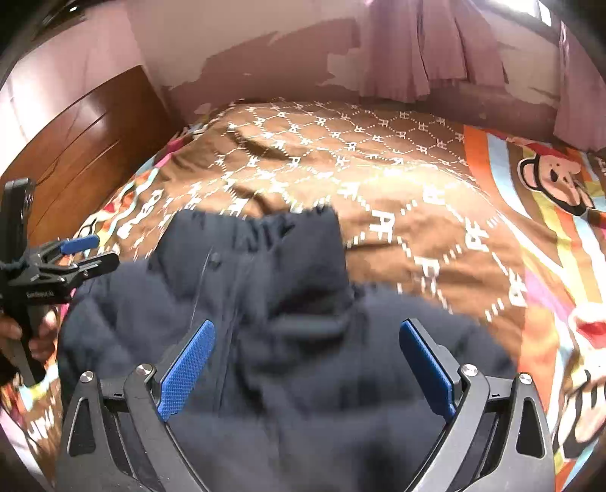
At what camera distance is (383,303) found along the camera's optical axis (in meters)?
0.18

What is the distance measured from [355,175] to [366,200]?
65 mm

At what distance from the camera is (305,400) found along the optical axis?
14.3 centimetres

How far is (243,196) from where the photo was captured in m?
0.34

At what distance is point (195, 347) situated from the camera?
0.299 feet

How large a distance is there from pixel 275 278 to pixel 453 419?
0.605ft

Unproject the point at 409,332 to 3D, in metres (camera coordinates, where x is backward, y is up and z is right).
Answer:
(-0.098, -0.037, 0.049)

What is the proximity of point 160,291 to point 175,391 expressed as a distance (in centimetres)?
18.9

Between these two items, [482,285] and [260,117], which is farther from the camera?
[260,117]

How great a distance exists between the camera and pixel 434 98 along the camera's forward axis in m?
0.52

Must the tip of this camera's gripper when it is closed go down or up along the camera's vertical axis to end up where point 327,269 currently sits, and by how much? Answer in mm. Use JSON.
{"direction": "up", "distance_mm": 24}

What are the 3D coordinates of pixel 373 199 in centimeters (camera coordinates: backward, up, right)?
(-26.0, 6.5, 7.9)

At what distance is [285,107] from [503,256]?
0.66 meters

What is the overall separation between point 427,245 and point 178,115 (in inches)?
52.64

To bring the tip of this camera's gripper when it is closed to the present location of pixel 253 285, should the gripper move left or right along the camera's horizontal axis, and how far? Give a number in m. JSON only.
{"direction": "left", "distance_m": 0.051}

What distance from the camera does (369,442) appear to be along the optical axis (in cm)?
11.0

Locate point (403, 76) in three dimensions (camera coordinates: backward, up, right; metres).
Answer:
(-0.507, 0.548, 0.299)

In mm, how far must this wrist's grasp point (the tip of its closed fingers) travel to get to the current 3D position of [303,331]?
53

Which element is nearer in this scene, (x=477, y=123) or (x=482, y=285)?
(x=482, y=285)

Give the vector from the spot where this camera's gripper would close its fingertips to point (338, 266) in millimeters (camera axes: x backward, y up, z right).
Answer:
(-60, 27, 25)

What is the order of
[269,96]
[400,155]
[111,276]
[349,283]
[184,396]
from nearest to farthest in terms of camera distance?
[184,396]
[349,283]
[111,276]
[400,155]
[269,96]

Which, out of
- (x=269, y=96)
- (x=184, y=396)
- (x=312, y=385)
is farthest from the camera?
(x=269, y=96)

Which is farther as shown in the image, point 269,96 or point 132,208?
point 269,96

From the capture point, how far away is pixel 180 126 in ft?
3.26

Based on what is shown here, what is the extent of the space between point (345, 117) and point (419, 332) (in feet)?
1.99

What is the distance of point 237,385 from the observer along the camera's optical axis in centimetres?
16.5

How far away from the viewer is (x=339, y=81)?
0.67 metres
